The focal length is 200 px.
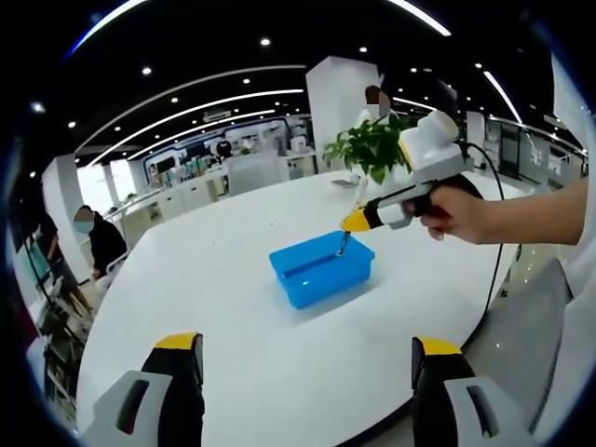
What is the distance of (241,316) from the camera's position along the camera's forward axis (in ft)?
1.05

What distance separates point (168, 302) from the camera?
0.36 meters

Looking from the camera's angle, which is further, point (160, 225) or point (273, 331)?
point (160, 225)

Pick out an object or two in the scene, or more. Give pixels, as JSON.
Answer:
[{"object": "thin black cable", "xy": [494, 275]}]

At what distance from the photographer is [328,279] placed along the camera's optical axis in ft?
1.04

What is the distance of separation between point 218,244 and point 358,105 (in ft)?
9.75

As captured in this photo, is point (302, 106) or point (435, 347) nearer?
point (435, 347)

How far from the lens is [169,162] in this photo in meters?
3.77

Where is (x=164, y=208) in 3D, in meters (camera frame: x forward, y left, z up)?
(2.156, 2.000, 0.458)

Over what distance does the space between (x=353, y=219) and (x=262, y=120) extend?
5.31 m

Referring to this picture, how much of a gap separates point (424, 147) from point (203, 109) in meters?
5.46

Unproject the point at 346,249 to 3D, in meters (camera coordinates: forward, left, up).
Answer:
(0.420, -0.082, -0.017)

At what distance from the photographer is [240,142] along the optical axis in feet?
14.47

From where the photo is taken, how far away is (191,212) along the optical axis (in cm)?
95.7

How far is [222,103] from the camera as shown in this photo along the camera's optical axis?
3621 mm

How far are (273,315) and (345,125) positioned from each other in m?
2.94

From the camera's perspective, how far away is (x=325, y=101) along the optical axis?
101.14 inches

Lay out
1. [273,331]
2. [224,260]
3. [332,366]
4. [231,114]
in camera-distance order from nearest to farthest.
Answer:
1. [332,366]
2. [273,331]
3. [224,260]
4. [231,114]
